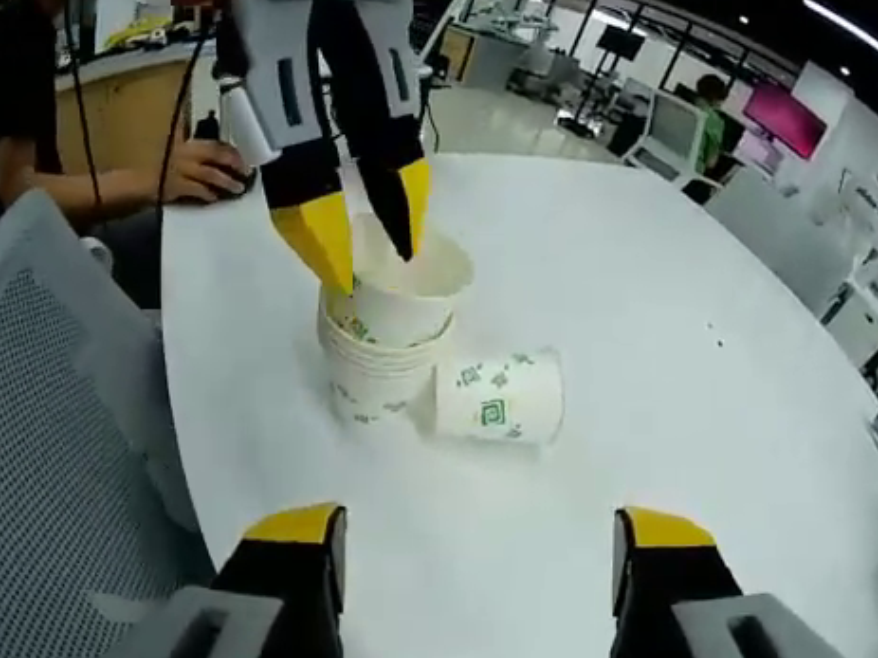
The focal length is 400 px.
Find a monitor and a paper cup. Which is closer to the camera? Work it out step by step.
Monitor: pixel (774, 110), depth ≈ 183.4 cm
Paper cup: pixel (505, 399), depth ≈ 24.9 cm
Depths: 24.9 < 183.4
Answer: paper cup
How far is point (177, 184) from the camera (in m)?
0.345
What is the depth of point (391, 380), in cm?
20.8
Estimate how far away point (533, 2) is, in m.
4.474
